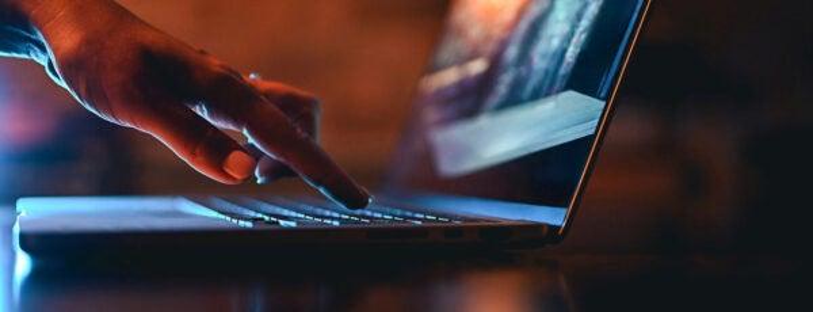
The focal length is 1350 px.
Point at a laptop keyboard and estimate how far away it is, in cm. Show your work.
Location: (316, 212)
Edges: (186, 198), (487, 220)
Apparent span = √((487 − 186)² + (220 − 198)²) = 302 px
Actual span ≈ 13.5 cm
Depth = focal length × actual span / apparent span = 1350 × 13.5 / 302 = 60.3 cm
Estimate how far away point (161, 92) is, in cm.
52.9
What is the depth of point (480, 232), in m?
0.510
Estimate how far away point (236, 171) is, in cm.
53.2
